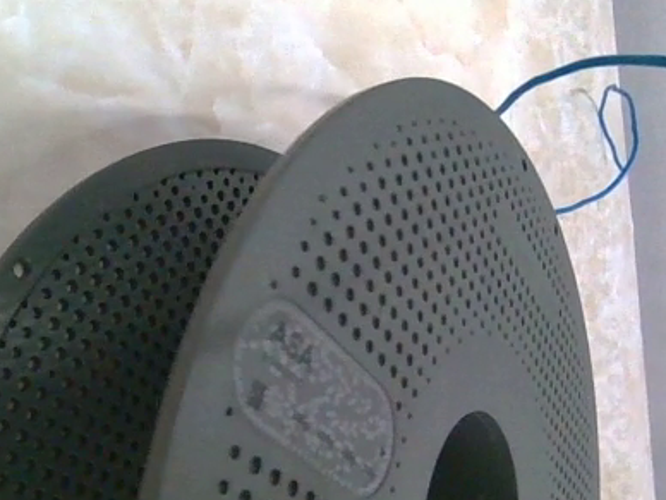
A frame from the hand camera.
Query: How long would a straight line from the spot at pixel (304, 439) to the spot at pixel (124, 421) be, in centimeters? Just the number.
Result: 6.6
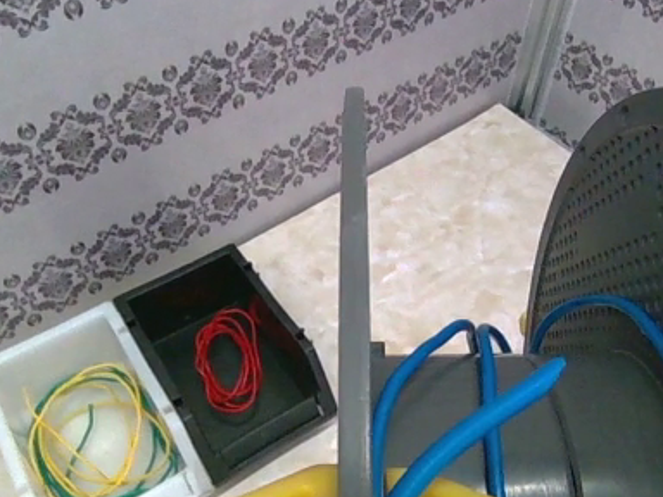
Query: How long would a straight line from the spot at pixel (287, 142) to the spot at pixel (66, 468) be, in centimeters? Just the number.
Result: 36.6
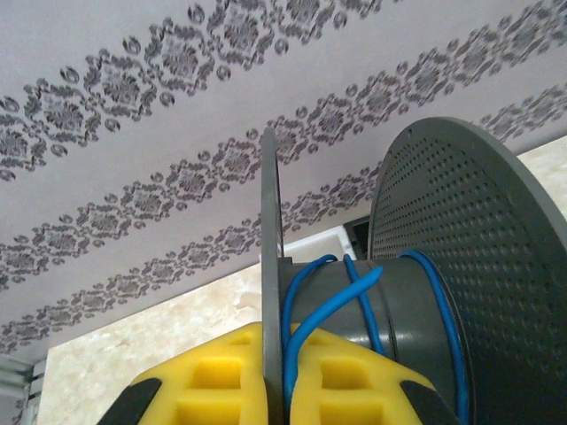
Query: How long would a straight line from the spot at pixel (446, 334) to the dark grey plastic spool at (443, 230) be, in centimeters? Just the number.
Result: 3.9
